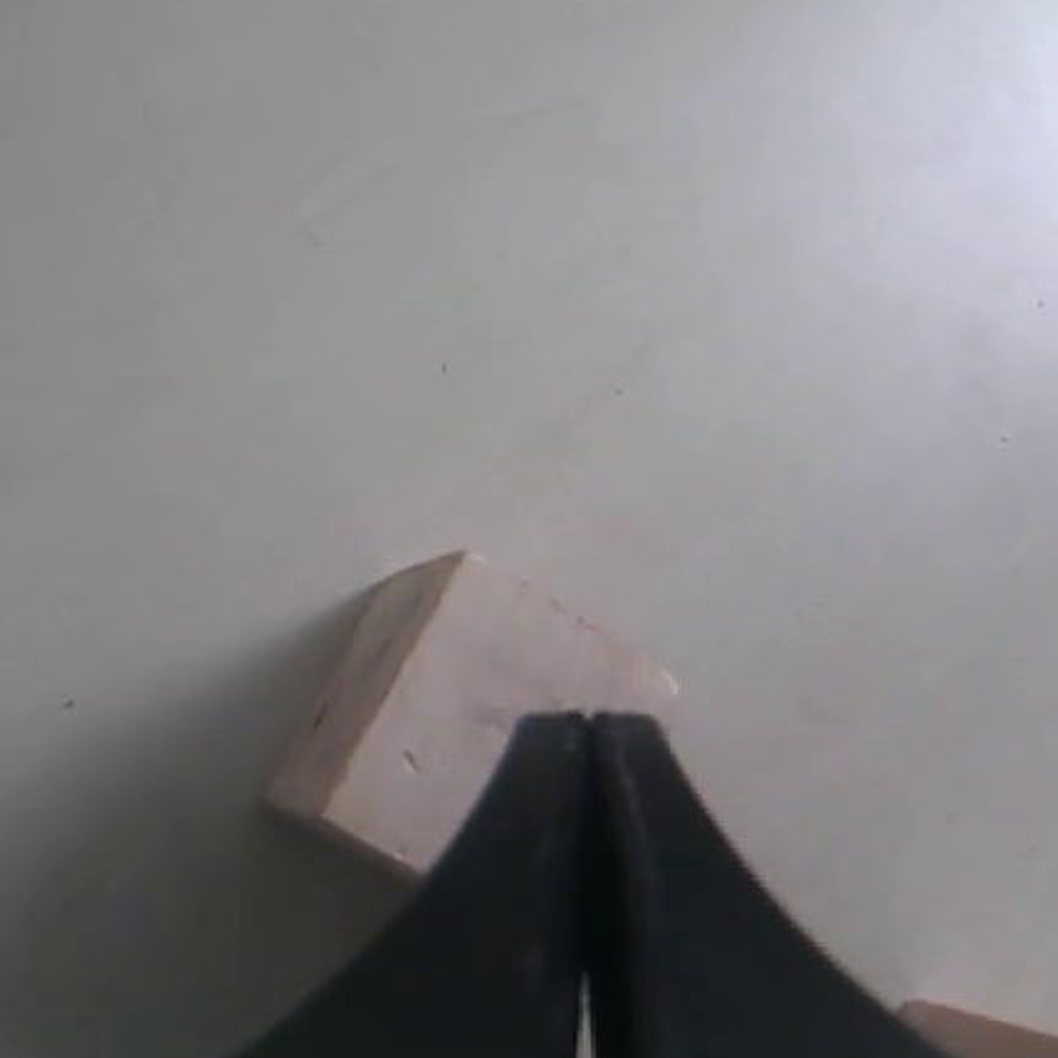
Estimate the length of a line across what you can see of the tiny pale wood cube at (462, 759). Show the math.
Actual size: about 4.3 cm
Edge pixels: (403, 871), (550, 593)
Apparent size = sqrt((550 - 403)^2 + (871 - 593)^2) = 314 px
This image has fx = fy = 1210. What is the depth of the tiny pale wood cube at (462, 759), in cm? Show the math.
Distance from the camera = focal length * actual size / apparent size = 1210 * 4.3 / 314 = 16.6 cm
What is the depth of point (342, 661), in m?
0.196
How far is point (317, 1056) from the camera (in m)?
0.064
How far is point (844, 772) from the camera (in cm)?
23.8
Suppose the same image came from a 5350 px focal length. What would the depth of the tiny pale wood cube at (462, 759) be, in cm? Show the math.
Distance from the camera = focal length * actual size / apparent size = 5350 * 4.3 / 314 = 73.3 cm
